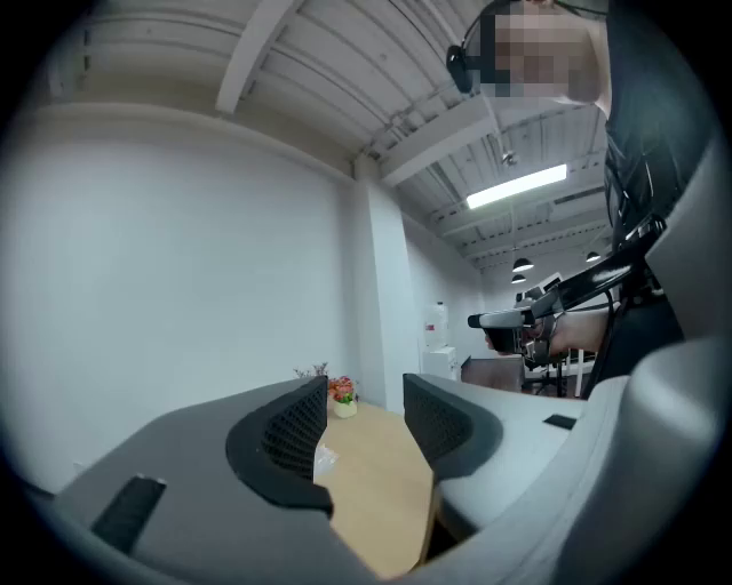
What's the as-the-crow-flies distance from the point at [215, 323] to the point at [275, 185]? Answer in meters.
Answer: 1.066 meters or so.
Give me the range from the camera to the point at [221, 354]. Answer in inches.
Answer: Roughly 29.5 inches.
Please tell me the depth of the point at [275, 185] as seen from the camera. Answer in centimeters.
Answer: Depth: 112.8 centimeters.
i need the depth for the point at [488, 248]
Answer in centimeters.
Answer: 385.8 centimeters from the camera.
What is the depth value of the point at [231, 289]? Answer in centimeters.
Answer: The camera is 85.8 centimeters from the point at [231, 289].
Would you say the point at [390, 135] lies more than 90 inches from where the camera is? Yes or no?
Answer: no
